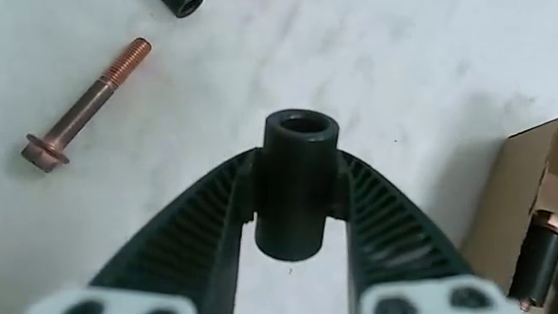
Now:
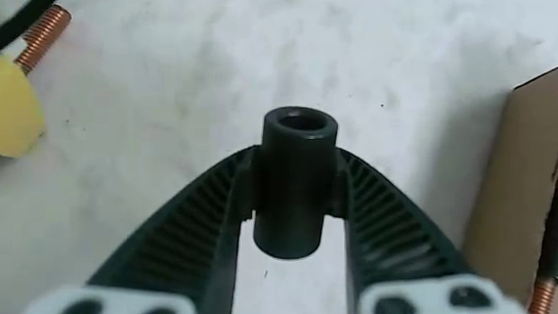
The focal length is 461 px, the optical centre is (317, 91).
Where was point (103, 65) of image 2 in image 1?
[174, 90]
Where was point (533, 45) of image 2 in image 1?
[528, 102]
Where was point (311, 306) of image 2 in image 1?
[326, 303]
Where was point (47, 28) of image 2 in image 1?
[133, 55]
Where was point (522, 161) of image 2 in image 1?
[508, 198]
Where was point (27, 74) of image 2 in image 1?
[114, 90]
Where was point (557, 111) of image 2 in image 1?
[538, 159]
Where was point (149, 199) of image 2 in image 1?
hidden
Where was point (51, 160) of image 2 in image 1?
[128, 163]
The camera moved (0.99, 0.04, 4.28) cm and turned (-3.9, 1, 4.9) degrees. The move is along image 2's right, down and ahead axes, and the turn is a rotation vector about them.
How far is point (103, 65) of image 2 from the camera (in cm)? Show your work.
Same point in image 1: (174, 90)
Lens distortion: small
With the camera's turn undone = (174, 90) rotated by (3.9, -1, -4.9) degrees = (164, 71)
Parallax in x = 164 - 103 = 61 px
Pixels from centre = 164 - 317 = -153 px
Depth = (focal length * move right - pixels from centre * move ahead) / parallax = (461 * 0.99 - (-153) * 4.28) / 61 = (456.39 - (-654.84)) / 61 = 1111.23 / 61 = 18.2 cm
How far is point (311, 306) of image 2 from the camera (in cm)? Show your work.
Same point in image 1: (326, 303)
Lens distortion: small
With the camera's turn undone = (326, 303) rotated by (3.9, -1, -4.9) degrees = (334, 265)
Parallax in y = 265 - 306 = -41 px
Pixels from centre = 265 - 91 = 174 px
Depth = (focal length * move down - pixels from centre * move ahead) / parallax = (461 * 0.04 - 174 * 4.28) / (-41) = (18.44 - 744.72) / (-41) = -726.28 / (-41) = 17.7 cm
